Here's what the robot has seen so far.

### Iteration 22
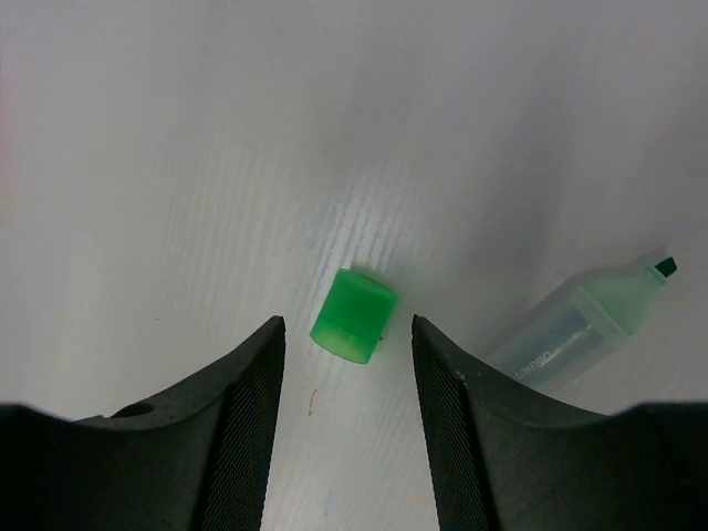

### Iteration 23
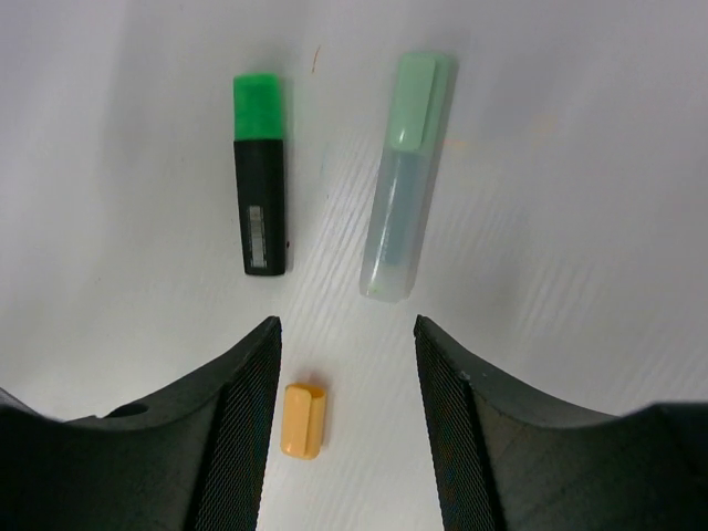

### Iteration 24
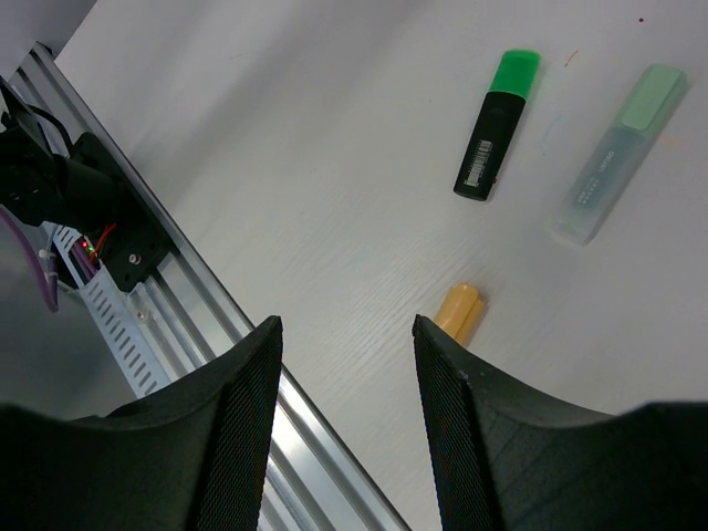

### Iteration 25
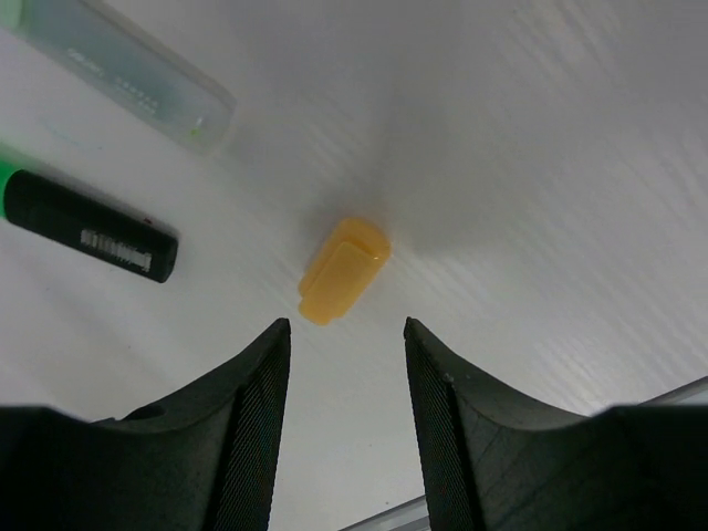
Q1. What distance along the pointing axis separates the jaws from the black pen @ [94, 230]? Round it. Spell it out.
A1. Two inches.

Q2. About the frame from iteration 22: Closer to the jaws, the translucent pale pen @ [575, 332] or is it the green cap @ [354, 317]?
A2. The green cap.

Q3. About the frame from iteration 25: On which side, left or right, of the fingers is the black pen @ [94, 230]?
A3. Left.

